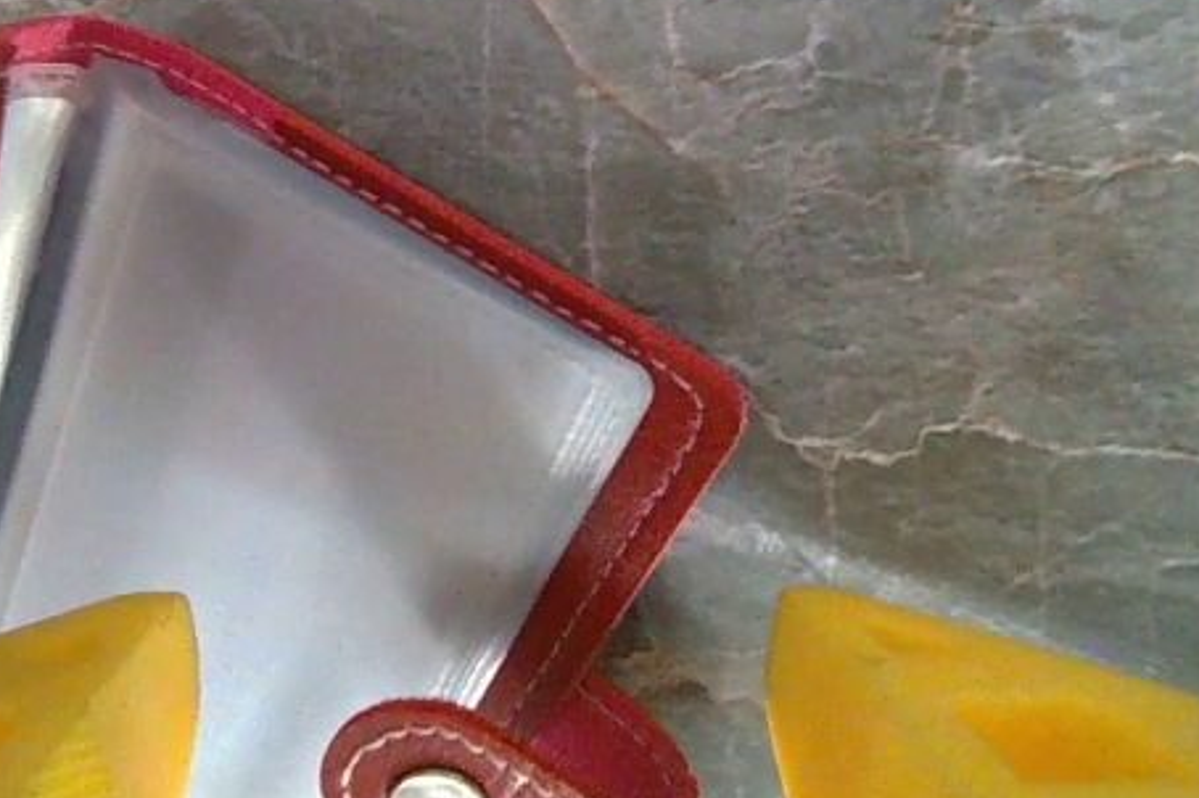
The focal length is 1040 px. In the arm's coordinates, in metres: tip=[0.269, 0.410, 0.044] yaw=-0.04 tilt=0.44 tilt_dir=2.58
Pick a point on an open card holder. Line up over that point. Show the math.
Open card holder: at (281, 416)
Spot straight below the gripper: (550, 530)
Error right in the picture ~ -0.030 m
Error up in the picture ~ 0.011 m
Picture right, in the arm's axes = (cos(yaw), sin(yaw)) = (cos(-0.04), sin(-0.04)) = (0.999, -0.040)
Picture up, in the arm's axes = (-sin(yaw), cos(yaw)) = (0.040, 0.999)
Move = error right * picture right + error up * picture up = -0.030 * (0.999, -0.040) + 0.011 * (0.040, 0.999) = (-0.030, 0.012) m
New position = tip + move = (0.269, 0.410) + (-0.030, 0.012) = (0.239, 0.422) m
Length of the move = sqrt((-0.030)**2 + 0.012**2) = 0.032 m
Lined up before moving (within 0.02 m)? 0.032 >= 0.02, so no
